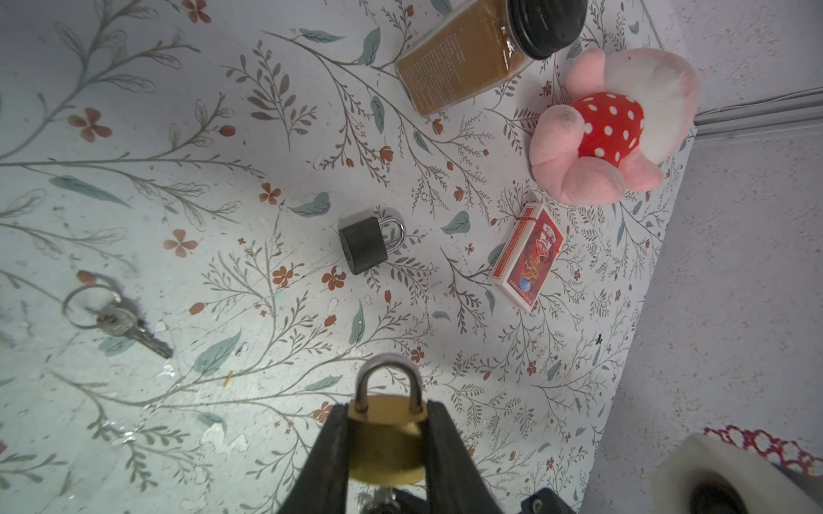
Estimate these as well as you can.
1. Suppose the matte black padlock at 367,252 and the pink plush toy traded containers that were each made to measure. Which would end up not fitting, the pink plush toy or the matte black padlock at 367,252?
the pink plush toy
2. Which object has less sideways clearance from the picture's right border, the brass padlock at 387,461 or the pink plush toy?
the pink plush toy
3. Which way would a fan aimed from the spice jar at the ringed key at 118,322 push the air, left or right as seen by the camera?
left
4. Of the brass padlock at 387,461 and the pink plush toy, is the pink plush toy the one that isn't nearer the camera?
yes
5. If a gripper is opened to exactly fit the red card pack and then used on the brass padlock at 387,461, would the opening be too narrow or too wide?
too wide
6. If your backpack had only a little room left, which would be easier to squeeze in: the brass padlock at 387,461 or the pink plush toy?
the brass padlock
